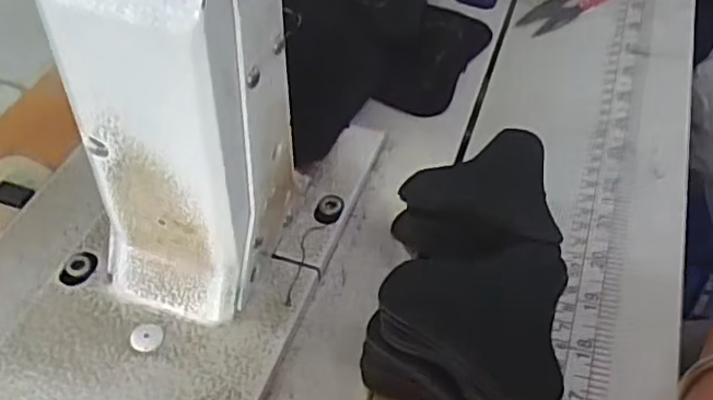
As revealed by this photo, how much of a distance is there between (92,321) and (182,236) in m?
0.054

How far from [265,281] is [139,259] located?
50 mm

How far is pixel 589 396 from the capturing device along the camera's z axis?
25.8cm

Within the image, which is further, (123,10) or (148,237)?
(148,237)

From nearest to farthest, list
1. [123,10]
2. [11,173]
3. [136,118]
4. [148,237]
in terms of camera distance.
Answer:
1. [123,10]
2. [136,118]
3. [148,237]
4. [11,173]

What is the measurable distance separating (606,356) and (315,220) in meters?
0.142

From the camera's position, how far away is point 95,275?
11.32 inches

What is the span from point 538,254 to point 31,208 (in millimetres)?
226

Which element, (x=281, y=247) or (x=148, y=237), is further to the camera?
(x=281, y=247)

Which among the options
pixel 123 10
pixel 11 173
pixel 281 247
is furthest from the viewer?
pixel 11 173

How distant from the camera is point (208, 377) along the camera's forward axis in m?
0.259

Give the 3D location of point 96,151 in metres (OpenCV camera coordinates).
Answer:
(-0.086, -0.016, 0.239)

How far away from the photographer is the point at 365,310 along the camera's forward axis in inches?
11.50

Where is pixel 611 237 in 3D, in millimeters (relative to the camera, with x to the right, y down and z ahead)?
(124, 18, 315)

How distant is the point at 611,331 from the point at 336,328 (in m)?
0.119

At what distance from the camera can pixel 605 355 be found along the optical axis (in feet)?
0.889

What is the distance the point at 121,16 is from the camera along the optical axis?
0.194 meters

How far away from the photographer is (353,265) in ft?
1.016

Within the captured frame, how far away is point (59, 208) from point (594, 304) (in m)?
0.245

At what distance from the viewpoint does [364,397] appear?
0.861ft

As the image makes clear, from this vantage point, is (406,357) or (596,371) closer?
(406,357)

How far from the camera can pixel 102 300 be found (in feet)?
0.919

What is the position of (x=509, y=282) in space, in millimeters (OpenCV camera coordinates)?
(56, 30, 242)
